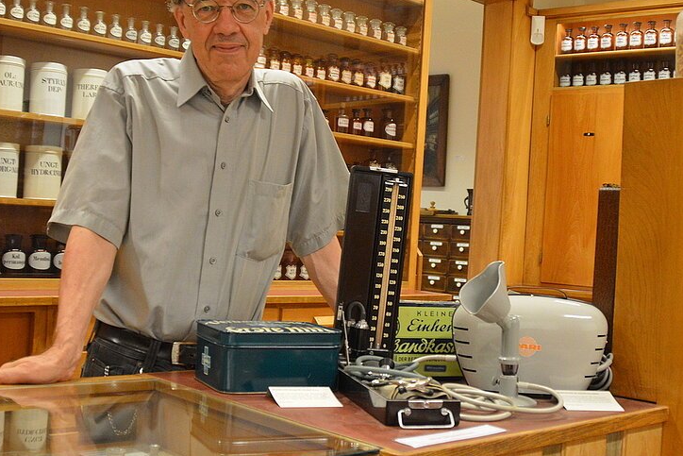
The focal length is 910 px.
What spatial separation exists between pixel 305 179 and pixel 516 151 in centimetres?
392

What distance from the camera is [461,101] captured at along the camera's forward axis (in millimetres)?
8011

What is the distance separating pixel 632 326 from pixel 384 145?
296cm

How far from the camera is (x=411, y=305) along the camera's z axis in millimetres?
1815

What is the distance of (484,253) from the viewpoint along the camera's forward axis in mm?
5906

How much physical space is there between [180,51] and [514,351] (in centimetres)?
266

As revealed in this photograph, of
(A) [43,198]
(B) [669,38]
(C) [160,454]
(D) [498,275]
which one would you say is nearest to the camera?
(C) [160,454]

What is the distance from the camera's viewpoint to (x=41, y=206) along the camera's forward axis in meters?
3.50

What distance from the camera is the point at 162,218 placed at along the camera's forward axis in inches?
75.4

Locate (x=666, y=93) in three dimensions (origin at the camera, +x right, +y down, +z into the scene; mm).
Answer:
(653, -270, 1804)

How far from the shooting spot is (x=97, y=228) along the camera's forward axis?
1835 millimetres

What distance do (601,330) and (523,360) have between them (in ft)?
0.53

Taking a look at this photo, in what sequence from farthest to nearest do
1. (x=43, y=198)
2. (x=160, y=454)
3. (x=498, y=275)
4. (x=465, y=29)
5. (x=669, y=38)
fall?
1. (x=465, y=29)
2. (x=669, y=38)
3. (x=43, y=198)
4. (x=498, y=275)
5. (x=160, y=454)

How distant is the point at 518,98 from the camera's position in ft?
19.1

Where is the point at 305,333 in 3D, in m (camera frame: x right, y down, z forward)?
(-0.06, 0.17, 1.51)

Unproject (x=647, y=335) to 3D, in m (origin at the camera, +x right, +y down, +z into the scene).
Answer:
(0.61, 0.22, 1.80)

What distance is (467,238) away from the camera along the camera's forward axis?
7.15 m

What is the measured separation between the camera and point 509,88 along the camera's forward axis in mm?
5783

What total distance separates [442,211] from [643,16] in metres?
2.62

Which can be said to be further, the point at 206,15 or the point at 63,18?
the point at 63,18

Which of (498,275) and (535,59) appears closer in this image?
(498,275)

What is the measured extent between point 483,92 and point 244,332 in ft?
15.4

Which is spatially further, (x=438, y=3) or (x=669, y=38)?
(x=438, y=3)
